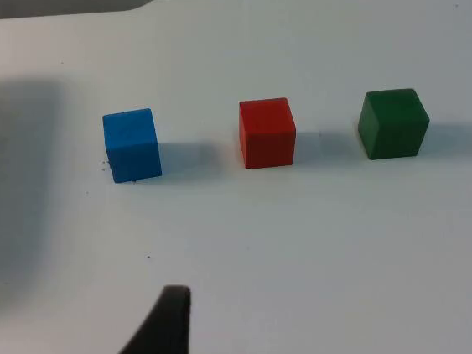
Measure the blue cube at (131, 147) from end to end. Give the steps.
Actual size ≈ 6.8 cm
Edge pixels: (125, 111), (137, 178)
Size in the image = √((137 − 125)² + (178 − 111)²) = 68 px
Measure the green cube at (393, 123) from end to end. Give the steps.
Actual size ≈ 6.7 cm
Edge pixels: (390, 90), (396, 156)
Size in the image = √((396 − 390)² + (156 − 90)²) = 66 px
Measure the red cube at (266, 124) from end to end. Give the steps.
Actual size ≈ 6.7 cm
Edge pixels: (264, 100), (270, 166)
Size in the image = √((270 − 264)² + (166 − 100)²) = 66 px
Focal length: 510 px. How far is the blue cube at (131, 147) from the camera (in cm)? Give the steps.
Depth = focal length × actual size ÷ size in the image = 510 × 6.8 ÷ 68 = 51.0 cm
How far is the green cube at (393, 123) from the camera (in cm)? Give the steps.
Depth = focal length × actual size ÷ size in the image = 510 × 6.7 ÷ 66 = 51.8 cm
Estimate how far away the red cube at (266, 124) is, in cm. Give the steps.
Depth = focal length × actual size ÷ size in the image = 510 × 6.7 ÷ 66 = 51.8 cm
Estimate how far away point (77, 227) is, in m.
0.490
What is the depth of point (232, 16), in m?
0.724
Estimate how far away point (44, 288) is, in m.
0.448
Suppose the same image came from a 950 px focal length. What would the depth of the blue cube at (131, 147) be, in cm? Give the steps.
Depth = focal length × actual size ÷ size in the image = 950 × 6.8 ÷ 68 = 95.0 cm
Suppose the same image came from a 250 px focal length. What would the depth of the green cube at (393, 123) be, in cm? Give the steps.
Depth = focal length × actual size ÷ size in the image = 250 × 6.7 ÷ 66 = 25.4 cm
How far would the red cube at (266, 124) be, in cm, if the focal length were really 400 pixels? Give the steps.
Depth = focal length × actual size ÷ size in the image = 400 × 6.7 ÷ 66 = 40.6 cm
